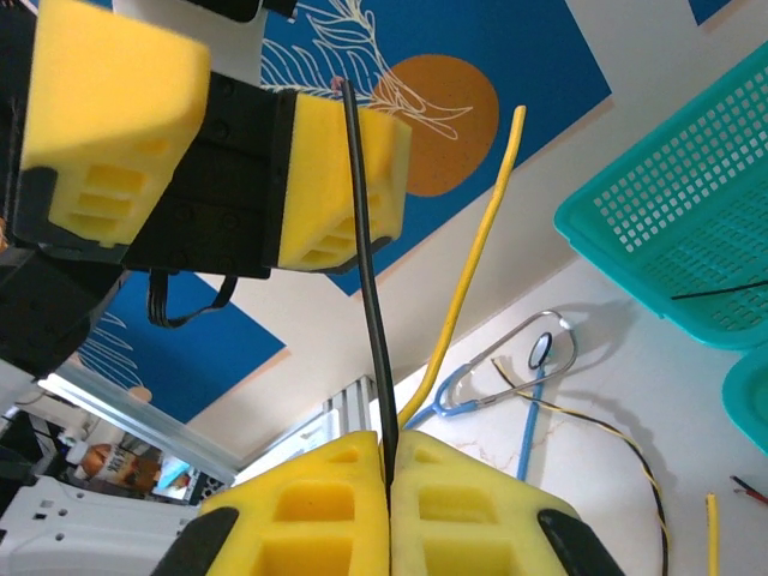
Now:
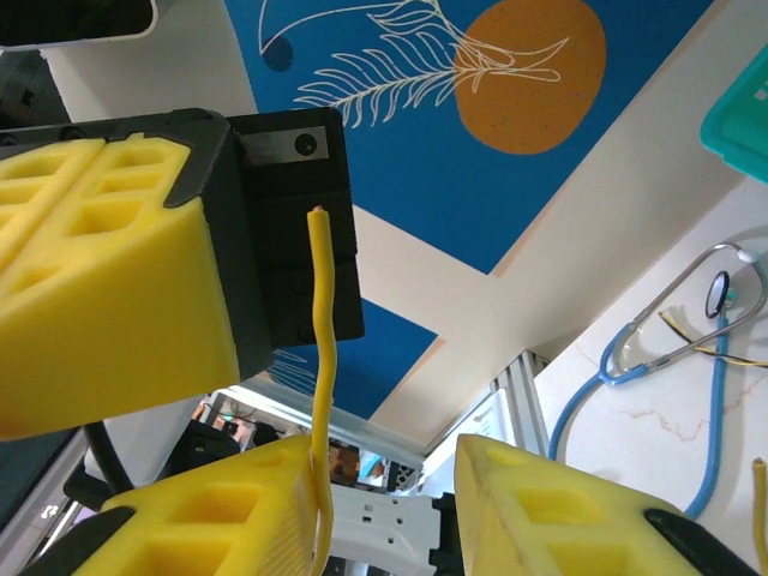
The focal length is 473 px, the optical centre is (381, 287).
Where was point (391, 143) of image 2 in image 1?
hidden
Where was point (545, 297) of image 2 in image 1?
[395, 328]
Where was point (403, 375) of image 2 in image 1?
[238, 381]
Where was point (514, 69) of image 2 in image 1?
[422, 116]
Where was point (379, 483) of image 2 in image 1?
[181, 495]
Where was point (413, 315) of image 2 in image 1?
[266, 320]
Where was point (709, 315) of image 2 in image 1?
[532, 366]
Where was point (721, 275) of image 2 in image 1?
[546, 335]
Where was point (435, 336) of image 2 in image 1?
[282, 346]
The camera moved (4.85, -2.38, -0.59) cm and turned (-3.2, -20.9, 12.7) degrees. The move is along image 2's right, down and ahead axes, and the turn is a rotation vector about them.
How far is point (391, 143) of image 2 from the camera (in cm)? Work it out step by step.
Match in image 1: hidden, so can't triangulate
Depth: about 54.9 cm
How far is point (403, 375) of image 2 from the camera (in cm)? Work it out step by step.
Match in image 1: (238, 381)
Lens distortion: small
Without the rotation = (238, 381) rotated by (3.2, 20.9, -12.7) degrees = (434, 360)
Shift in x = 434 - 403 = 31 px
Pixels from centre = 434 - 381 = 53 px
Depth = (focal length * move right - pixels from centre * move ahead) / shift = (473 * 4.85 - 53 * (-0.59)) / 31 = (2294.05 - (-31.27)) / 31 = 2325.32 / 31 = 75.0 cm
